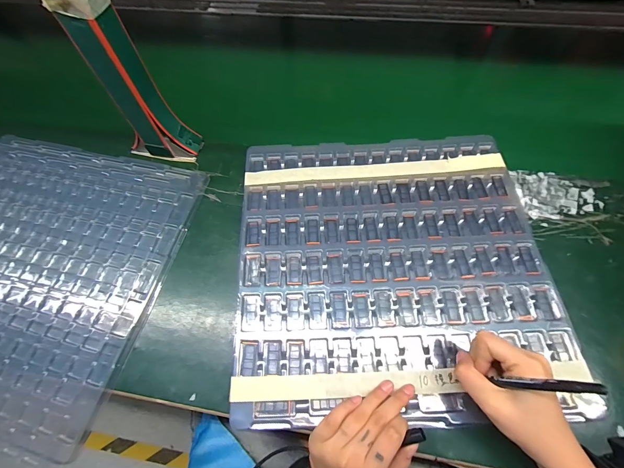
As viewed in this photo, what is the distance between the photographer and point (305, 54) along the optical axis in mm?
1304

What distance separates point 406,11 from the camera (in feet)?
2.24

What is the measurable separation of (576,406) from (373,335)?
0.22 metres

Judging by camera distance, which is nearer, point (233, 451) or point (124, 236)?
point (124, 236)

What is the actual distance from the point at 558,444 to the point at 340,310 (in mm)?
226

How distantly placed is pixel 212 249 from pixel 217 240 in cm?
1.4

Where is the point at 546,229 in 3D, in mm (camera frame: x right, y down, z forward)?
(328, -6, 427)

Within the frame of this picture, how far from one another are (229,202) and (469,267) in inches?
13.70

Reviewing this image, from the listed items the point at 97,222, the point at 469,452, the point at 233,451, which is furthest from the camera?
the point at 233,451

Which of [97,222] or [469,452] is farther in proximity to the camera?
[97,222]

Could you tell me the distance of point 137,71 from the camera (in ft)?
1.24

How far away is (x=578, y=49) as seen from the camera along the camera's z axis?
0.93 m

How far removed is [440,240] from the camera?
405 millimetres

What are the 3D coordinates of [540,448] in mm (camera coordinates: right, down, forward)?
(198, 187, 260)

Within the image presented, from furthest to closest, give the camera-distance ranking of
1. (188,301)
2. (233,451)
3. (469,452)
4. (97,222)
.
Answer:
1. (233,451)
2. (97,222)
3. (188,301)
4. (469,452)

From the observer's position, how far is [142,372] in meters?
0.34

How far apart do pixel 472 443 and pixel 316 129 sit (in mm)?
1443

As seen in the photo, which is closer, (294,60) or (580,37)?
(580,37)

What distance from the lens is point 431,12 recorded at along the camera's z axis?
67.9 cm

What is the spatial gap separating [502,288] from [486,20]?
2.056 feet

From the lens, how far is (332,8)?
68.0 centimetres

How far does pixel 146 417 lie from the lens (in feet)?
3.21

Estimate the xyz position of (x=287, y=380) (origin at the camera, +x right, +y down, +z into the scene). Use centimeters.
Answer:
(-2.8, 16.7, 33.1)
